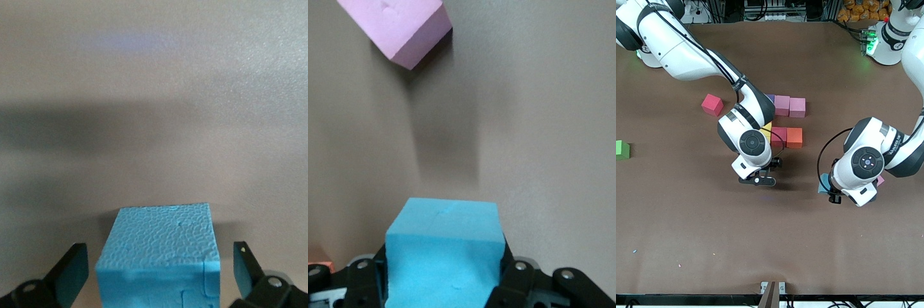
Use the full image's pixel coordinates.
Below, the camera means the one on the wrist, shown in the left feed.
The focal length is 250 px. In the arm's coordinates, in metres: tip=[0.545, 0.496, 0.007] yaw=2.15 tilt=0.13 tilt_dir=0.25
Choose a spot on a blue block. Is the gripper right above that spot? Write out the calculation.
Blue block: at (158, 253)
Spot straight below the gripper: (162, 237)
Gap right in the picture: about 0.003 m
Gap up in the picture: about 0.022 m (measured parallel to the ground, though from here the point appears below the landing spot)
Picture right, in the arm's axes = (cos(yaw), sin(yaw)) = (cos(2.15), sin(2.15)) = (-0.547, 0.837)
Picture up, in the arm's axes = (-sin(yaw), cos(yaw)) = (-0.837, -0.547)
Move = gap right * picture right + gap up * picture up = 0.003 * (-0.547, 0.837) + 0.022 * (-0.837, -0.547) = (-0.020, -0.010) m
Target = tip + move = (0.545, 0.496) + (-0.020, -0.010) = (0.525, 0.486) m
Distance to move = sqrt((-0.020)^2 + (-0.010)^2) = 0.022 m
Lined up (within 0.02 m)? 0.022 >= 0.02, so no
